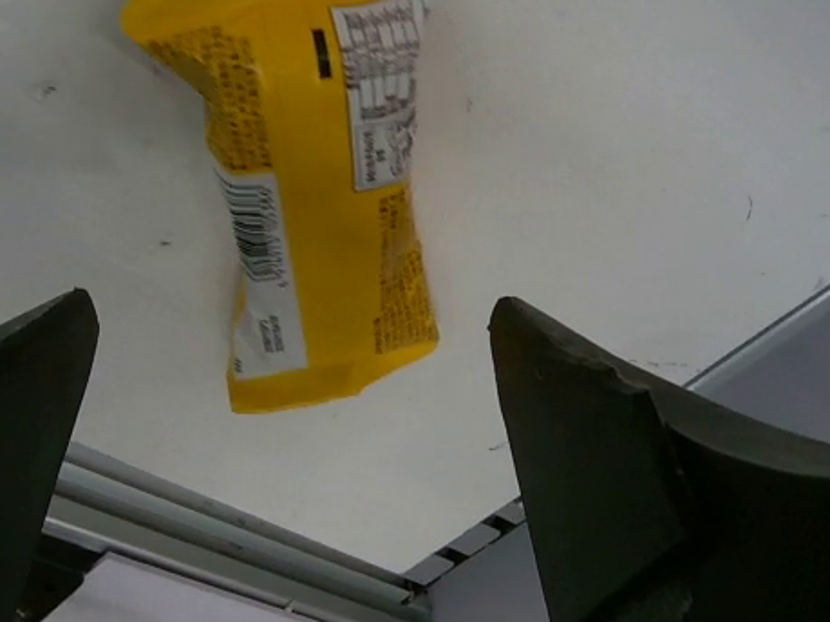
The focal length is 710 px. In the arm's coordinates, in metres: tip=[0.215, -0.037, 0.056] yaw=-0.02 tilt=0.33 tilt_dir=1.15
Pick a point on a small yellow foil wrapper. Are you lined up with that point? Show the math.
Small yellow foil wrapper: at (301, 174)
Spot straight below the gripper: (282, 256)
Error right in the image ≈ 0.004 m
Error up in the image ≈ 0.023 m
Image right, in the arm's axes = (cos(yaw), sin(yaw)) = (cos(-0.02), sin(-0.02)) = (1.000, -0.020)
Image up, in the arm's axes = (-sin(yaw), cos(yaw)) = (0.020, 1.000)
Move = error right × image right + error up × image up = 0.004 × (1.000, -0.020) + 0.023 × (0.020, 1.000) = (0.004, 0.023) m
Target = tip + move = (0.215, -0.037) + (0.004, 0.023) = (0.219, -0.014) m
Length of the move = √(0.004² + 0.023²) = 0.023 m
Lined up (within 0.02 m)? 0.023 ≥ 0.02, so no
